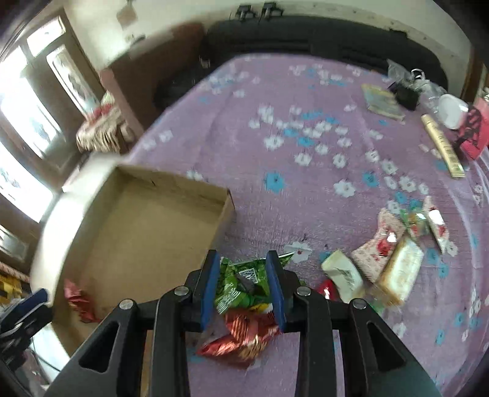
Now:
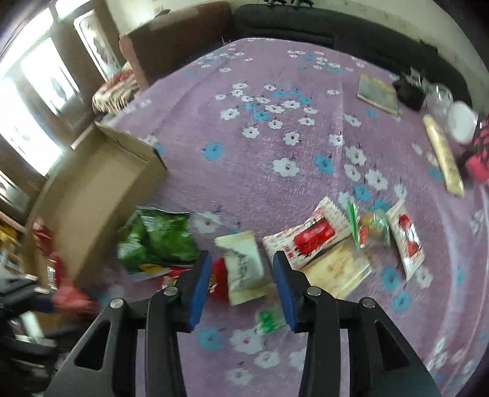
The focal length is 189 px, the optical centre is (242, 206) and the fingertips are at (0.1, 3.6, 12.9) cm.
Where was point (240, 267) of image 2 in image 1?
[348, 281]
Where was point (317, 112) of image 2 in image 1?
[347, 132]
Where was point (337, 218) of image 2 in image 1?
[394, 223]
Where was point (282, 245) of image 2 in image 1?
[370, 254]
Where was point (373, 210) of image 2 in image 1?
[412, 209]
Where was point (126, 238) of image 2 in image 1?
[223, 291]
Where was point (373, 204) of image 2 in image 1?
[409, 204]
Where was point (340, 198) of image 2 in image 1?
[389, 206]
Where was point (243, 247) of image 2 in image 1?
[342, 264]
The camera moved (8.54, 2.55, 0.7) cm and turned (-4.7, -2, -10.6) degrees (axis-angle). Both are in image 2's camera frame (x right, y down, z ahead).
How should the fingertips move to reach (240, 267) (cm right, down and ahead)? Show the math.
Same point in image 1: (348, 281)
Lens distortion: too large to triangulate
Depth by eye ≈ 13.1 cm
Right of the camera = (x - centre x) × depth / focal length = (240 - 242) × 13.1 / 189 = -0.1 cm
Down from the camera = (y - centre y) × depth / focal length = (267 - 206) × 13.1 / 189 = 4.2 cm
Offset = (right, down, depth) - fingertips = (-0.1, 4.2, 13.1) - (0.1, 3.6, 12.9) = (-0.2, 0.6, 0.2) cm
If I closed now, would that point be between the fingertips? yes
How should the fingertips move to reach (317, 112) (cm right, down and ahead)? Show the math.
Same point in image 1: (347, 132)
Lens distortion: too large to triangulate
Depth by eye ≈ 21.5 cm
Right of the camera ≈ 9.9 cm
Down from the camera ≈ -12.5 cm
Offset = (right, down, depth) - fingertips = (9.9, -12.5, 21.5) - (0.1, 3.6, 12.9) = (9.8, -16.1, 8.6) cm
If I closed now, would that point be between the fingertips? no
